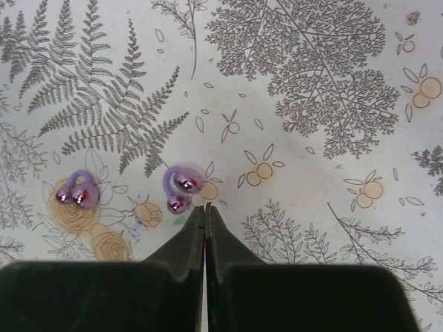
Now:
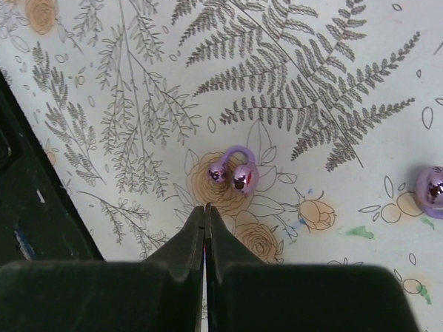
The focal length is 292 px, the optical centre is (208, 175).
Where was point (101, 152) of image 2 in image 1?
out of view
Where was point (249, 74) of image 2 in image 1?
[75, 112]
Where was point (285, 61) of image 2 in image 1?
[98, 98]
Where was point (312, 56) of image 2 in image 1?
[116, 92]
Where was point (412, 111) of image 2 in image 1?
[189, 121]
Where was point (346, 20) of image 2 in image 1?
[131, 63]
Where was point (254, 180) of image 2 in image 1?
[93, 196]
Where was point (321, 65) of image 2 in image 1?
[123, 98]
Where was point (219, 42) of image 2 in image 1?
[49, 91]
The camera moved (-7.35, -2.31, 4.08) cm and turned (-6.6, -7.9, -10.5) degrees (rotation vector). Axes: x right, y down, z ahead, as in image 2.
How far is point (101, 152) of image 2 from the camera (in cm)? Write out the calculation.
Same point in image 1: out of view, so can't triangulate
Depth ≈ 20.4 cm
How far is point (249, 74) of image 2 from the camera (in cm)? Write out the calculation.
Same point in image 1: (75, 112)
Lens distortion: small
With the camera's turn undone = (75, 112) rotated by (6.6, 7.9, 10.5) degrees = (133, 60)
Disparity in x = 133 - 249 = -116 px
Pixels from centre = 133 - 208 = -75 px
Depth = (focal length * move right - pixels from centre * move ahead) / disparity = (292 * (-7.35) - (-75) * 4.08) / (-116) = (-2146.2 - (-306)) / (-116) = -1840.2 / (-116) = 15.9 cm
